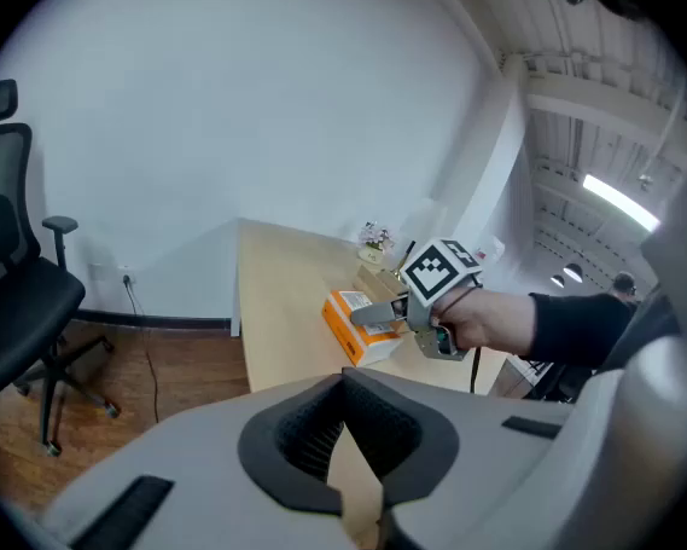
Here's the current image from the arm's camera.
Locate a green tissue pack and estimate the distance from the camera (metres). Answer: Not found.
Determine whether pixel [205, 253] is located at a distance greater than 1.2 metres from the camera. Write 1 for yes and 0 for no. Answer: 0
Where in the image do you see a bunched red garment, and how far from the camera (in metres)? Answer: Bunched red garment not visible.
Any pack in view? Write 1 for yes and 0 for no. Answer: 1
